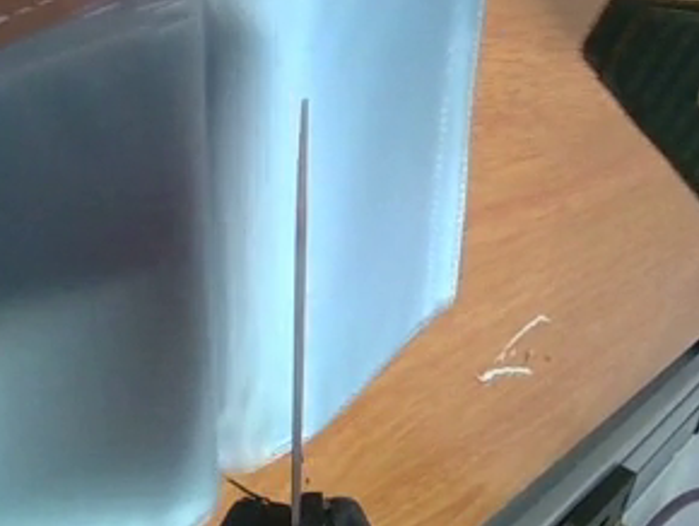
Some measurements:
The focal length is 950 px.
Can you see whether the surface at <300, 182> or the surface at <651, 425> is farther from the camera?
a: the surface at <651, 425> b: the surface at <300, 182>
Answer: a: the surface at <651, 425>
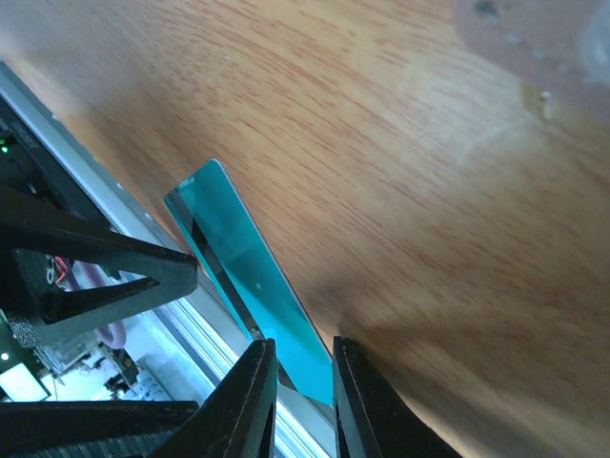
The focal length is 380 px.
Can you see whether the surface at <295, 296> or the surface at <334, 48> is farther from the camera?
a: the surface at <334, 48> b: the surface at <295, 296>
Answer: b: the surface at <295, 296>
